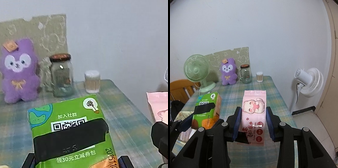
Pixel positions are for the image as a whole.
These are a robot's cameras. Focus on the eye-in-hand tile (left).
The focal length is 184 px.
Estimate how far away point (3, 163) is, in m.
0.376
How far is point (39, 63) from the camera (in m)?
0.676
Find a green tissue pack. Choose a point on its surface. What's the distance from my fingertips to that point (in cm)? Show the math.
Where the fingertips would meet: pixel (76, 158), depth ≈ 13.1 cm
Green tissue pack: pixel (72, 156), depth ≈ 10.2 cm
Forward = object depth - fingertip depth = 10.2 - 13.1 = -2.9 cm
Right of the fingertips ≈ -0.2 cm
Down from the fingertips ≈ -0.9 cm
Total distance = √(forward² + right² + down²) = √((-2.9)² + (-0.2)² + (-0.9)²) = 3.0 cm
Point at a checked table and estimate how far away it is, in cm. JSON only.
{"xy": [3, 129], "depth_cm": 49.0}
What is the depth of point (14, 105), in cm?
60.1
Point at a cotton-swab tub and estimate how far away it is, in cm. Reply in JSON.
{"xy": [93, 81], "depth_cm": 62.6}
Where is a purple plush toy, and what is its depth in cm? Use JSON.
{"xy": [20, 72], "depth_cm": 57.9}
